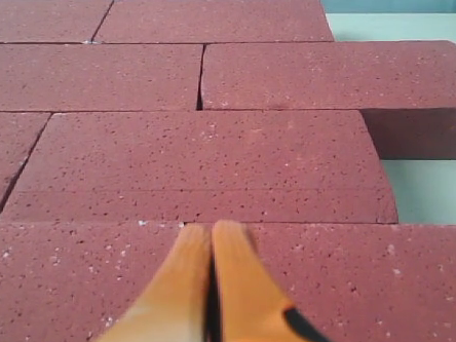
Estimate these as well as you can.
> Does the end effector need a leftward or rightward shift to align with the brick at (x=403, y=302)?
right
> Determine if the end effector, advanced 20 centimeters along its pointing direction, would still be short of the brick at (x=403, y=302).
no
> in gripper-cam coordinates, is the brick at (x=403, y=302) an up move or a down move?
down
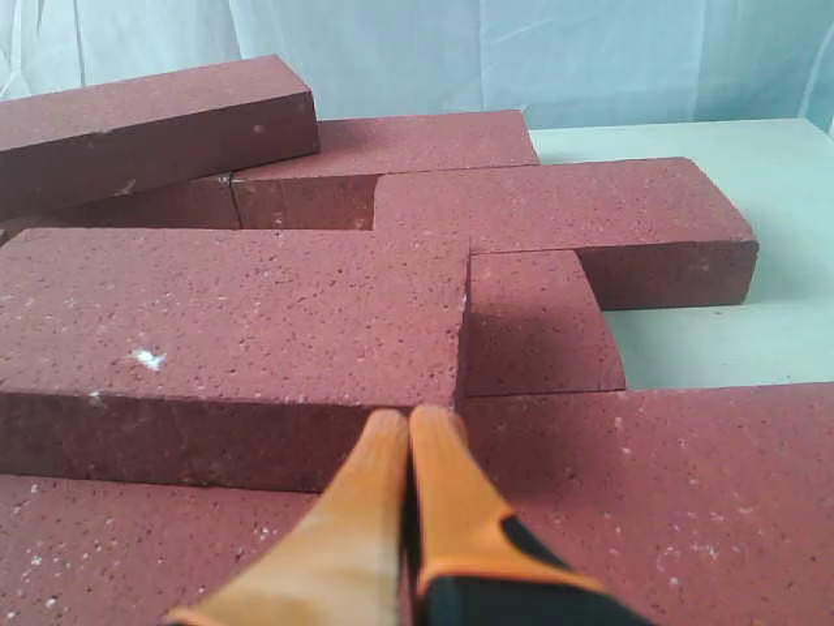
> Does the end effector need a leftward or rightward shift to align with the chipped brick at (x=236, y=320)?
left
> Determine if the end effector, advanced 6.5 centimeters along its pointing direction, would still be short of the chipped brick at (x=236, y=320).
yes
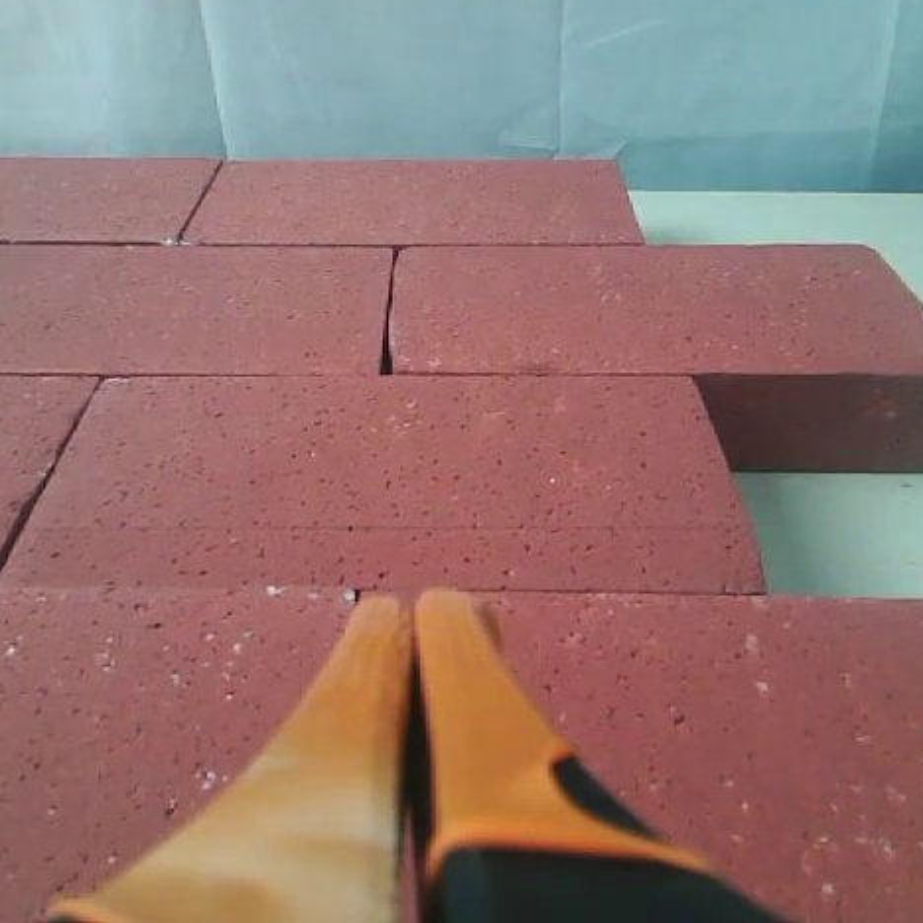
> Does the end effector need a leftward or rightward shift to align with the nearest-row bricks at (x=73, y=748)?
left
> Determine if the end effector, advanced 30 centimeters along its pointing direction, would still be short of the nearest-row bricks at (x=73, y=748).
no
